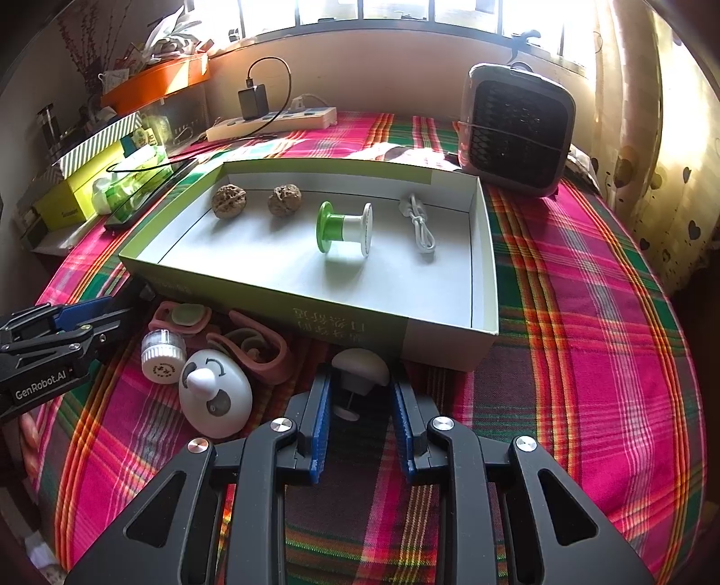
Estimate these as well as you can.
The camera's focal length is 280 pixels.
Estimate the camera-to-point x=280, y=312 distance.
12.7 cm
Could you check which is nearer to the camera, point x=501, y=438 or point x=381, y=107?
Point x=501, y=438
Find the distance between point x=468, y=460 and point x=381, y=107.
60.3 cm
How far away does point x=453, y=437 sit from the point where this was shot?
7.1 cm
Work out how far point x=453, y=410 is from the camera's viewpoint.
11.7 cm
